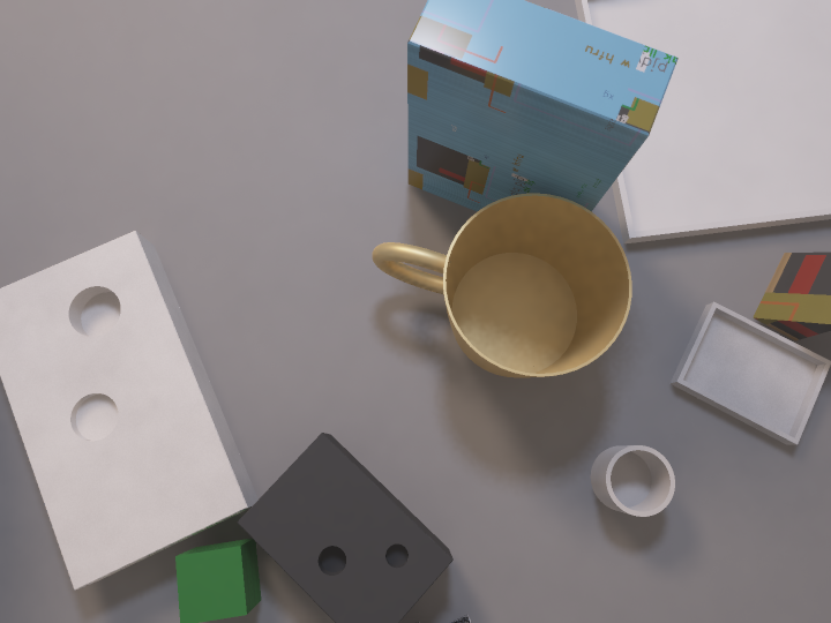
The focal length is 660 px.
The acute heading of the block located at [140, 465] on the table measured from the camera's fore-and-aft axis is 28 degrees.
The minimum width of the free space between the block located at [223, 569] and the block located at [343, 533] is 0.3 inches.
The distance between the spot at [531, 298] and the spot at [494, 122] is 5.1 inches.
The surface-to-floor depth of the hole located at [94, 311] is 0.6 inches.
